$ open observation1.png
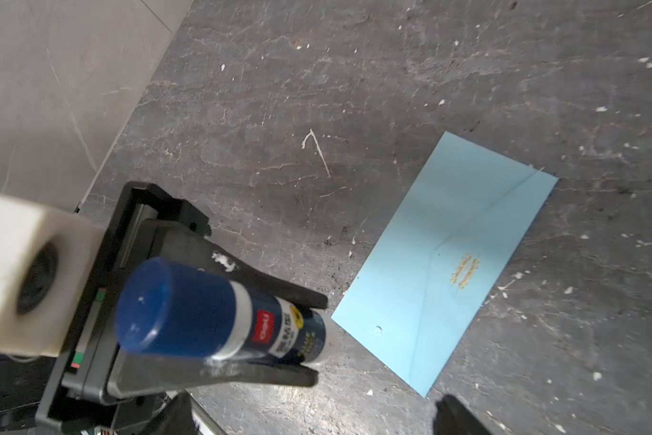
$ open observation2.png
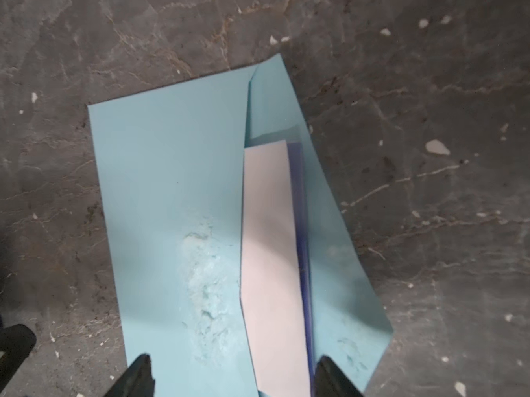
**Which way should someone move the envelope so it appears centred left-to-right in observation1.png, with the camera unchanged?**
Left.

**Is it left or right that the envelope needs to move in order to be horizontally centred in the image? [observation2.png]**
Right.

